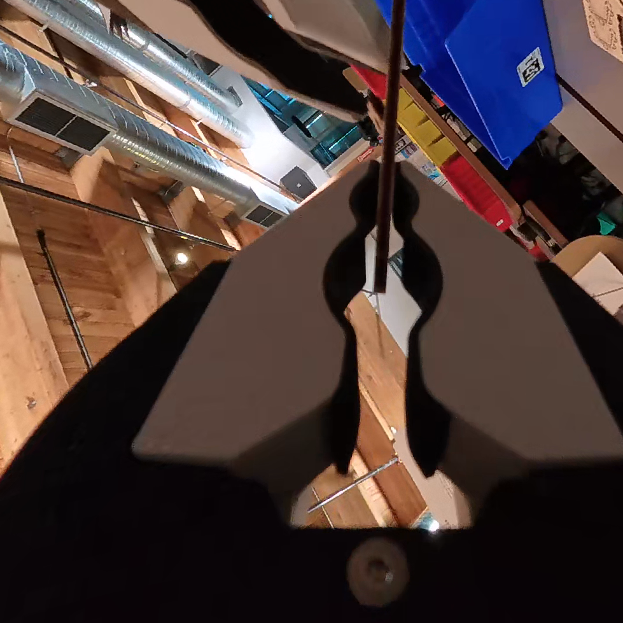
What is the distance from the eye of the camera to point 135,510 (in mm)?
67

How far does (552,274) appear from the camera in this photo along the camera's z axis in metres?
0.09

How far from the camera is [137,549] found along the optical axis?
2.51 inches

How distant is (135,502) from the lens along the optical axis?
0.07 m

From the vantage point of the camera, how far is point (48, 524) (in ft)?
0.22

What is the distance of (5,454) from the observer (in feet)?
9.93

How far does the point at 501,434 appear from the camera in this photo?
0.222 ft

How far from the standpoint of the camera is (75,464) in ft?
0.24

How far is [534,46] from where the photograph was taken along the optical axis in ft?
1.49
